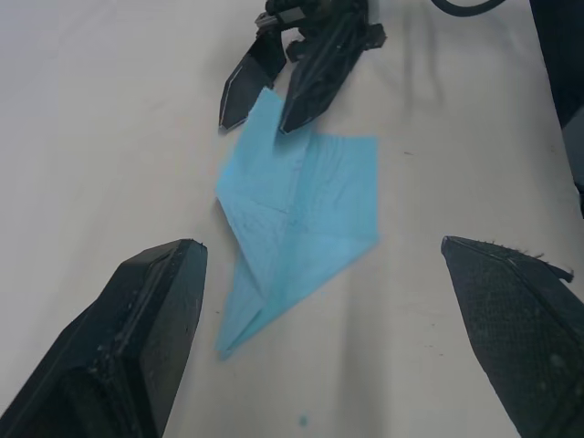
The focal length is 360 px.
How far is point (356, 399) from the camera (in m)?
0.153
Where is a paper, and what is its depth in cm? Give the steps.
Position in the image: (297, 192)
Opposite edges: (229, 223), (376, 224)
Size in the image = √((376 - 229)² + (224 - 223)²) = 147 px
Real size ≈ 8.1 cm
Depth = focal length · real size / size in the image = 360 · 8.1 / 147 = 19.8 cm
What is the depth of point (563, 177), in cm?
22.3
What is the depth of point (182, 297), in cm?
7.8
